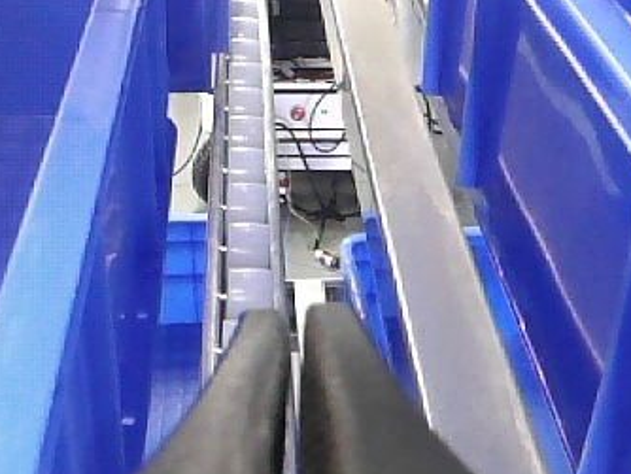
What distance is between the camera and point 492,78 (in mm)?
433

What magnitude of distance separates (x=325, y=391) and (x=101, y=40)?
206 mm

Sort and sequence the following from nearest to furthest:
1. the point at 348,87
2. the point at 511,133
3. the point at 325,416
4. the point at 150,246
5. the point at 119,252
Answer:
the point at 325,416 → the point at 119,252 → the point at 150,246 → the point at 511,133 → the point at 348,87

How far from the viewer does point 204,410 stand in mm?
92

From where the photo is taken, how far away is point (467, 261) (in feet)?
1.262

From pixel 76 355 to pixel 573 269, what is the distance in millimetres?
216

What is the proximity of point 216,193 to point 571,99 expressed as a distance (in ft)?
0.748

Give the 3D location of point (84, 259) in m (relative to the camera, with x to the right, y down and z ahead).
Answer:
(-0.049, 0.005, 0.196)

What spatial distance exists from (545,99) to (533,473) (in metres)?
0.146

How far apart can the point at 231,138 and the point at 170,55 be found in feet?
0.201

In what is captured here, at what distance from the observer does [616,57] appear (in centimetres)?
25.9

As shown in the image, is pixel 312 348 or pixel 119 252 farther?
pixel 119 252

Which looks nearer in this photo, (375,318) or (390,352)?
(390,352)

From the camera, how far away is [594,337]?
1.100 ft

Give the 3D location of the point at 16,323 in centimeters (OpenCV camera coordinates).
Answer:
(-5.6, 1.6, 17.6)

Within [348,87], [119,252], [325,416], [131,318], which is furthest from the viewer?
[348,87]

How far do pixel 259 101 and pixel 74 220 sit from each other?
39.5 centimetres

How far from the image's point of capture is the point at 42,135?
509mm

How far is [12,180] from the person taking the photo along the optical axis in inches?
18.78

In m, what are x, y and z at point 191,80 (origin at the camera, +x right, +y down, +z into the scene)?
(-0.077, -0.097, 0.570)

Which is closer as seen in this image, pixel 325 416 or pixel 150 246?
pixel 325 416

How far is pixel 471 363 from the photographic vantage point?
33.5cm

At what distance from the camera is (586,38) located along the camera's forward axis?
10.74 inches
